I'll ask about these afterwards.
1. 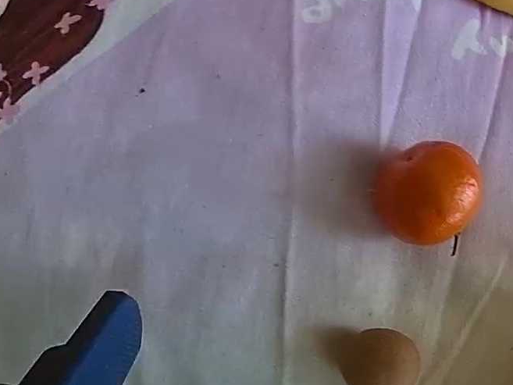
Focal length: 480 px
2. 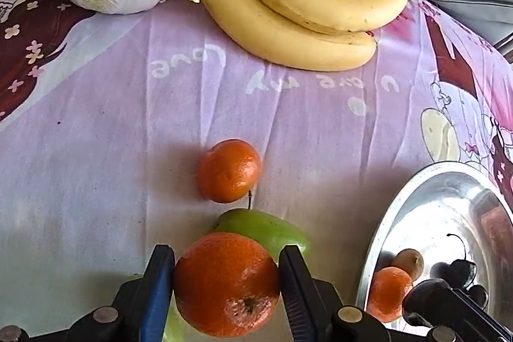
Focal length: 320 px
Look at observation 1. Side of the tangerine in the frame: right.
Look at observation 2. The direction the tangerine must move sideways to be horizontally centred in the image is left.
